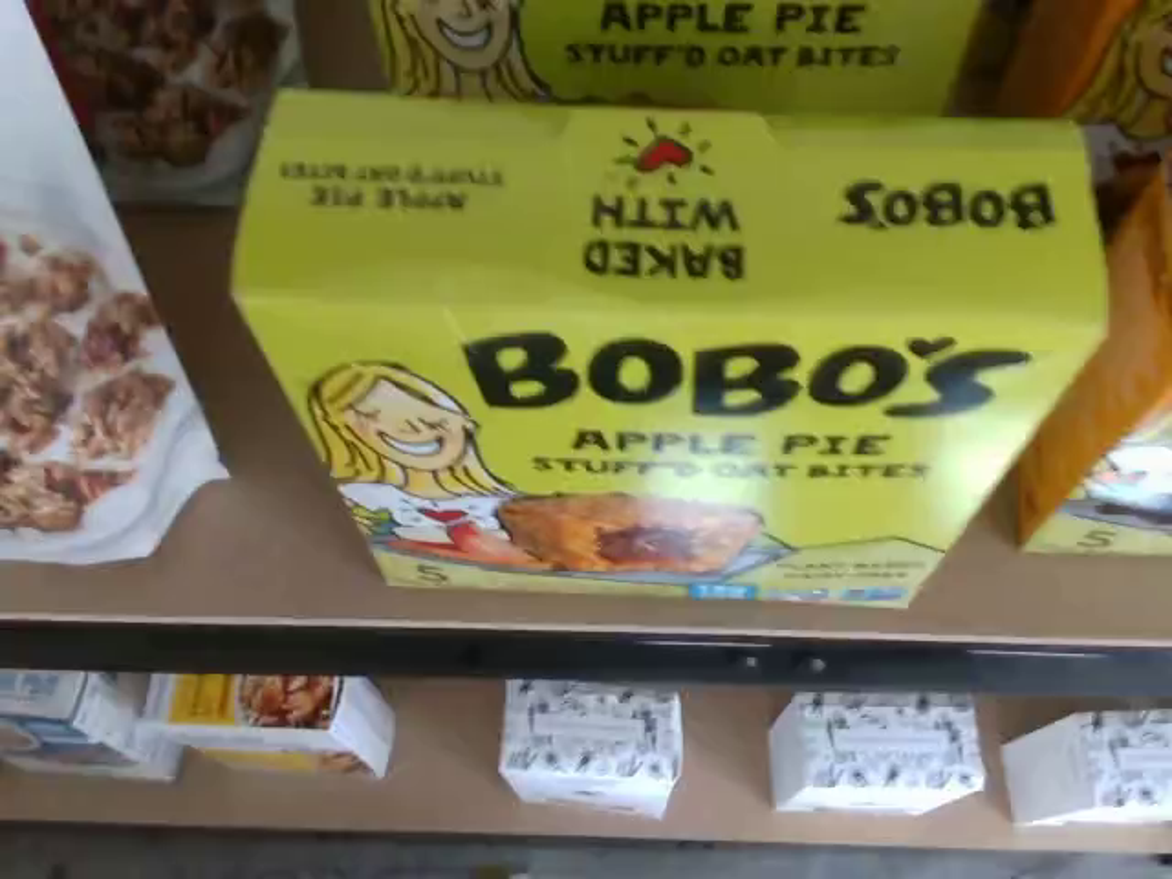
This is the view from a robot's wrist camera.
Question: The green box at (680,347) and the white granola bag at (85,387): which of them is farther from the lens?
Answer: the white granola bag

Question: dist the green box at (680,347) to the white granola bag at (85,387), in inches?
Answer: about 6.5 in

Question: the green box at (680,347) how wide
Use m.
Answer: about 0.153 m

